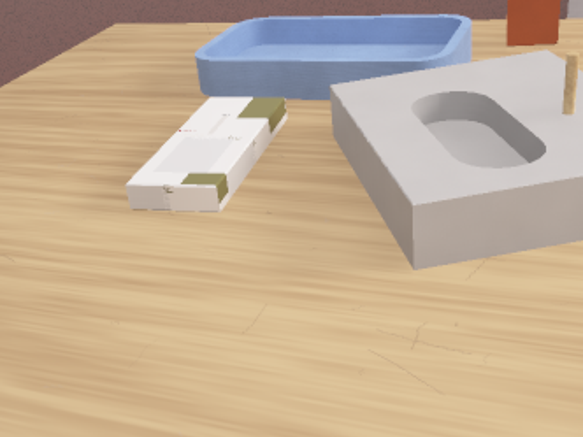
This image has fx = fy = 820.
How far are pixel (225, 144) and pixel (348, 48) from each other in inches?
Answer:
7.1in
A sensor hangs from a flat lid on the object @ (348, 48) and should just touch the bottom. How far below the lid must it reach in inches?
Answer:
0.7in
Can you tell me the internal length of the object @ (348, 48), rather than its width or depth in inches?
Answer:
5.9in
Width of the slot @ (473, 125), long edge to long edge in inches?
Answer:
1.5in
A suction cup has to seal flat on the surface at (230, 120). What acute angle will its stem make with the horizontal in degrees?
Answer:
90°
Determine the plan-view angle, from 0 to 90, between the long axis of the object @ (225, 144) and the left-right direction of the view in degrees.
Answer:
75°
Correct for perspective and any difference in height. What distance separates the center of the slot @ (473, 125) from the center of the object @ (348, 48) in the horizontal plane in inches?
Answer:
7.3in
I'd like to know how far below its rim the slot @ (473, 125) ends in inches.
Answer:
0.6in
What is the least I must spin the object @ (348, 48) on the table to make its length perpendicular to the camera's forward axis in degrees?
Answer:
21°
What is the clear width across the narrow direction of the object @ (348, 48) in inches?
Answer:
3.2in
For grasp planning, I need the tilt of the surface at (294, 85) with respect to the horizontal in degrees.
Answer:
90°
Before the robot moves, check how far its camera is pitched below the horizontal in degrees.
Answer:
27°
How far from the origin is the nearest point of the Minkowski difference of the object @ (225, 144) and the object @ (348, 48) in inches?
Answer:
1.3in
